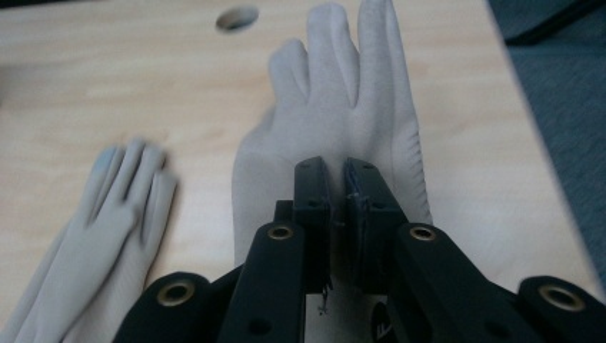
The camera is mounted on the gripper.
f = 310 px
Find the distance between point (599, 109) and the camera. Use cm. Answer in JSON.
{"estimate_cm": 93.7}

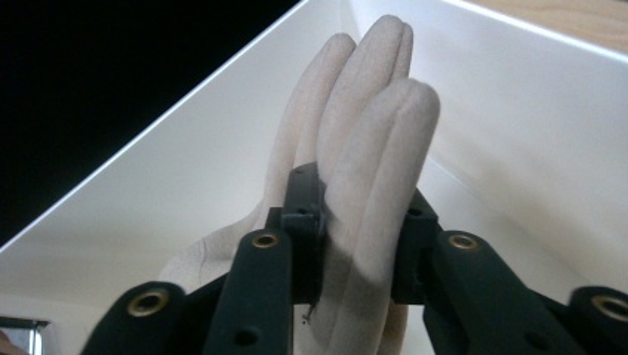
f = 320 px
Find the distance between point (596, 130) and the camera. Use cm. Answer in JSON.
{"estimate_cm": 11.5}

